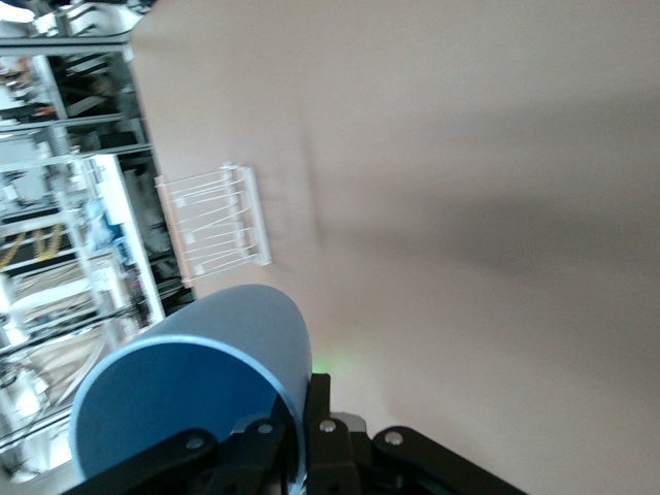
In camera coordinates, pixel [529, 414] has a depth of 19 inches.
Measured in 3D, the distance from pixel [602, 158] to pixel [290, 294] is 27 inches.
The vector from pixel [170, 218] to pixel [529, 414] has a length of 30 inches.
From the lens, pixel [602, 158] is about 13 inches away.
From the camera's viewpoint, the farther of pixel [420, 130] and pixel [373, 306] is pixel [373, 306].
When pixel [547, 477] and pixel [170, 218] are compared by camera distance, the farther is pixel [170, 218].
